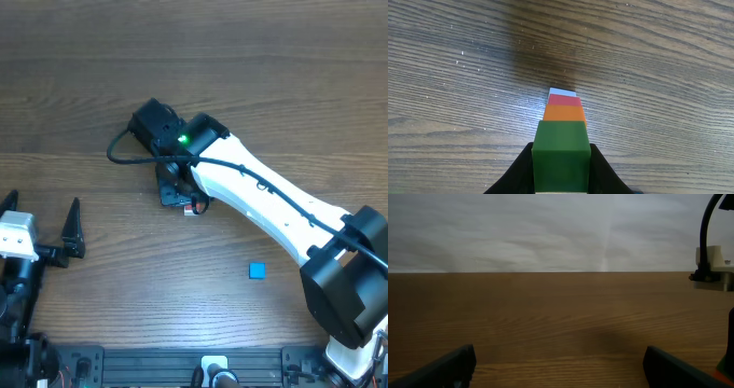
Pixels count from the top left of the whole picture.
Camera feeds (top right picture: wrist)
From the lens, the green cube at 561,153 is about eight centimetres away.
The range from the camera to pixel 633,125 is nineteen centimetres.
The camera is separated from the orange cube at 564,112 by twelve centimetres.
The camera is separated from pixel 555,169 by eight centimetres.
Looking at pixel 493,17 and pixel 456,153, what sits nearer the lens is pixel 493,17.
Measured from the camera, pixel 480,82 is seventeen centimetres away.
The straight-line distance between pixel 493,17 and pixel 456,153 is sixteen centimetres.
